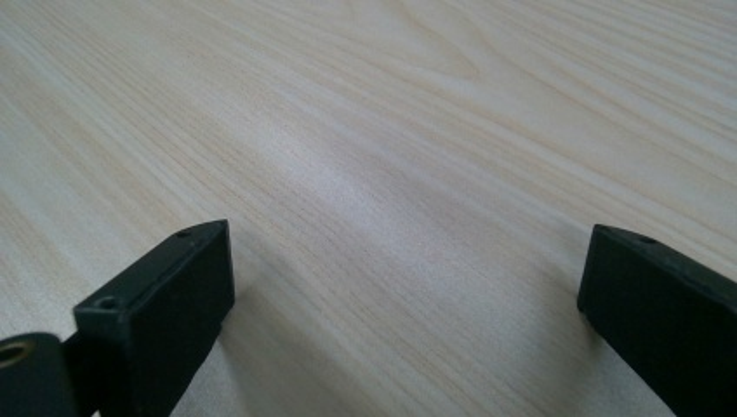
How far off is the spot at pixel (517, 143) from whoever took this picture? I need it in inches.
Somewhere near 4.9 inches.
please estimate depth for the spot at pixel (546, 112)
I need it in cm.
13.0 centimetres.
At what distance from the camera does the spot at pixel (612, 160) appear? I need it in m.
The spot at pixel (612, 160) sits about 0.121 metres away.
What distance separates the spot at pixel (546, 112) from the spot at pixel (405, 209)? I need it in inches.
About 2.5 inches.
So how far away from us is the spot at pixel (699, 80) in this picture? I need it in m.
About 0.136 metres.
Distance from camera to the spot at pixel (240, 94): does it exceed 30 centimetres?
no
